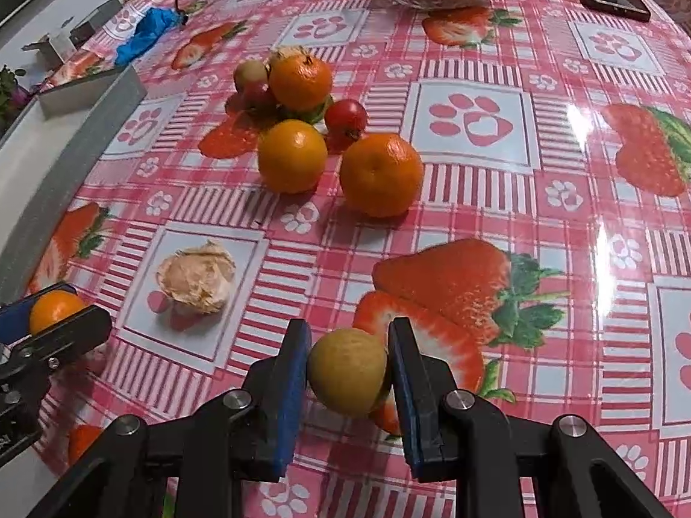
Sweeping a ruler's edge top-to-bottom across the picture, which object does it meet first, the orange at [381, 173] or the small yellow fruit at [347, 361]?
The orange.
If an editor dragged the two together until they overlapped, respecting occlusion by depth, which of the orange at [381, 173] or the small yellow fruit at [347, 361] would stay fully visible?
The small yellow fruit.
